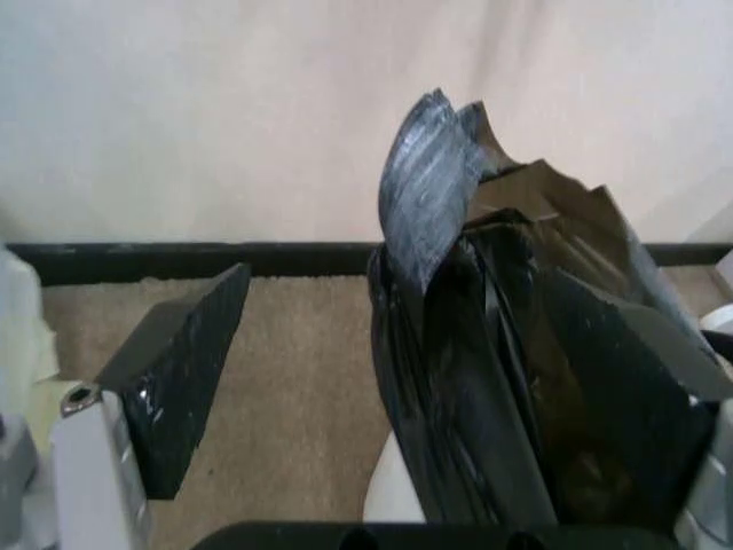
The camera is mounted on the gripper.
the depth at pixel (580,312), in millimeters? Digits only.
107
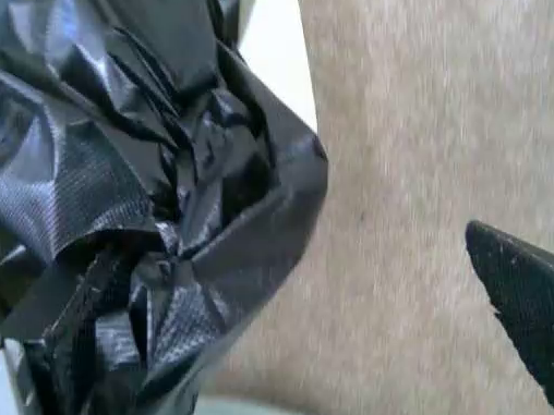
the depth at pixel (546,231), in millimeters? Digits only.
357
